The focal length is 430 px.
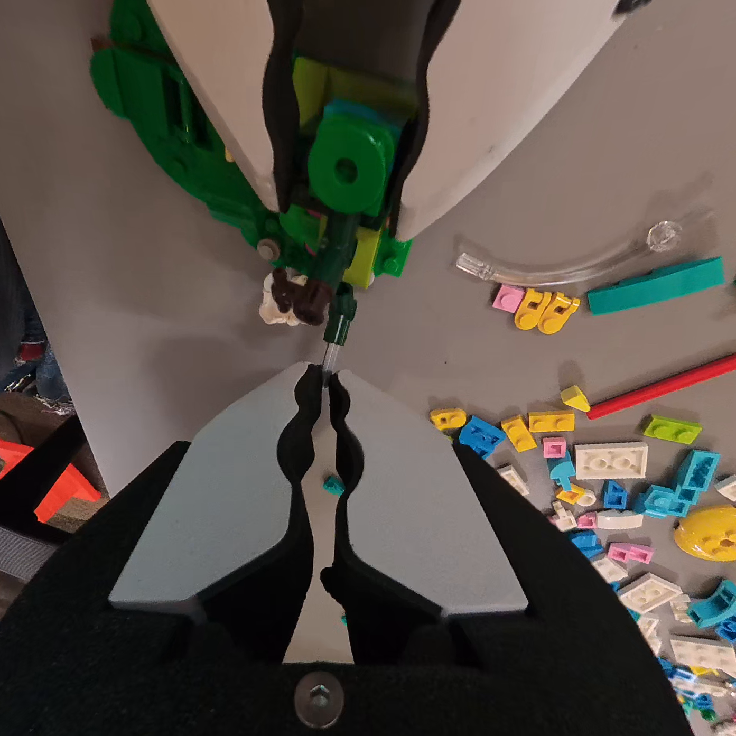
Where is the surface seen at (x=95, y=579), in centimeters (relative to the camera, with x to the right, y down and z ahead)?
(-4.2, 3.3, 5.9)

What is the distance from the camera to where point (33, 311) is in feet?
1.041

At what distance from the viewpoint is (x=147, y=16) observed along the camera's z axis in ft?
0.350

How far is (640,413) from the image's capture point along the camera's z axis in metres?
0.172

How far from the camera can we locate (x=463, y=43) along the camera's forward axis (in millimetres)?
71

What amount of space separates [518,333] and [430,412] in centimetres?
4.9

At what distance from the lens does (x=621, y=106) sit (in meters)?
0.130

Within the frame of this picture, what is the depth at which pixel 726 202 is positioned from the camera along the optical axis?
0.137 m

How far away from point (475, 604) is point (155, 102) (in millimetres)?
137

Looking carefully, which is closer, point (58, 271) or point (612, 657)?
point (612, 657)

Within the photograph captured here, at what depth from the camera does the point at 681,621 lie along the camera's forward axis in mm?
221

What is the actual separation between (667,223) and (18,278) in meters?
0.369

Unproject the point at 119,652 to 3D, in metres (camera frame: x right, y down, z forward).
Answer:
(-0.033, 0.038, 0.050)

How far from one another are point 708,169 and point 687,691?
0.274 metres

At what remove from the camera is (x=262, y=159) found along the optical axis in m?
0.091

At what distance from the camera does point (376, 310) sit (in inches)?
6.69

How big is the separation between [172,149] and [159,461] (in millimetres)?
96

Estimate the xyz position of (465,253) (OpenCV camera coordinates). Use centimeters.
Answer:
(3.2, -3.8, 15.5)

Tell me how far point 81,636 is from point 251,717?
0.028m
